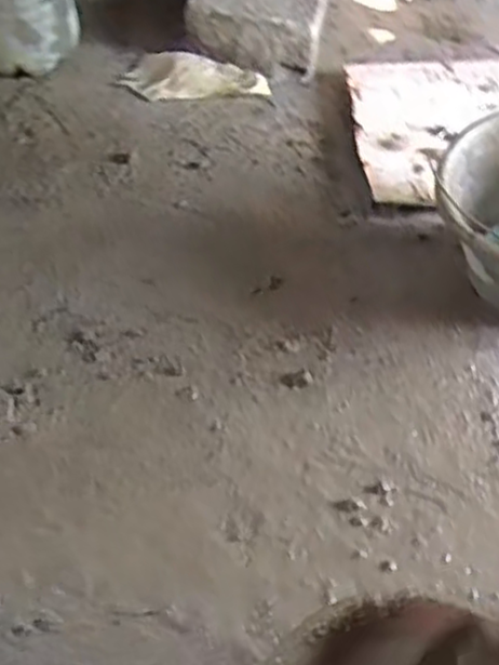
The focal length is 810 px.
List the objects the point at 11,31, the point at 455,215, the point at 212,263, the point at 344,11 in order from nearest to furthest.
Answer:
1. the point at 455,215
2. the point at 212,263
3. the point at 11,31
4. the point at 344,11

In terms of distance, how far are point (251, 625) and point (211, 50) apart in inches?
32.49

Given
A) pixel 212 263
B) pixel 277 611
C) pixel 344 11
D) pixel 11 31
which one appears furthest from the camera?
pixel 344 11

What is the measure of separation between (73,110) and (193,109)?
0.562 ft

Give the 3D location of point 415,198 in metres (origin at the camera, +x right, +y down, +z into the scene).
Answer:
(0.223, -0.179, 1.085)

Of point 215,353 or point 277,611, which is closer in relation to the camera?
point 277,611

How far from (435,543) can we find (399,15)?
0.94 m

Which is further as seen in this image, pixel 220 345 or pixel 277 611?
pixel 220 345

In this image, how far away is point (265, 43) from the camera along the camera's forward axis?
1225mm

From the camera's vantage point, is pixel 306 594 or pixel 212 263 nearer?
pixel 306 594

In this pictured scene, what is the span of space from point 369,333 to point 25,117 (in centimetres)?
58.1

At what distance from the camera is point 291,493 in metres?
0.86

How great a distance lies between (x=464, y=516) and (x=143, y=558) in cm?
33.5

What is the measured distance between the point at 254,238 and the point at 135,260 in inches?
6.22

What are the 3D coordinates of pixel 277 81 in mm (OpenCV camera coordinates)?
(43, -380, 1249)

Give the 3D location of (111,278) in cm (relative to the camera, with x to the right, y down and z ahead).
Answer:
(-16.8, -6.6, 101.8)

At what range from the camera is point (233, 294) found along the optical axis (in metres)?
1.02

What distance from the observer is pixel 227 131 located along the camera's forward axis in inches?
47.15

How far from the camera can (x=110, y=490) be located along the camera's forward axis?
33.68 inches

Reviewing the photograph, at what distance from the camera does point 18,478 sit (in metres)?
0.85

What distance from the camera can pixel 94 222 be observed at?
107.5cm

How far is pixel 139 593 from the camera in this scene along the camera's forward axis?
31.51 inches

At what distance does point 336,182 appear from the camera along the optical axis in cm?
112.6
